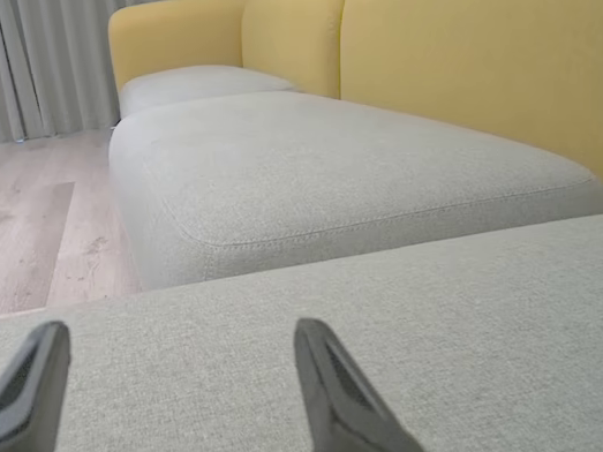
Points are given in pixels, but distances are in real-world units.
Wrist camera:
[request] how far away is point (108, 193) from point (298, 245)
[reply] about 162.3 cm
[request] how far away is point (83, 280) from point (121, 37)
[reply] about 178.0 cm
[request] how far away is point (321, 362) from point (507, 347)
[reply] about 24.6 cm
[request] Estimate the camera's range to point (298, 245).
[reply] about 63.5 cm
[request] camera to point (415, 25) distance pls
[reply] about 130.6 cm
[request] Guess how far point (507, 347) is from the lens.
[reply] about 31.2 cm
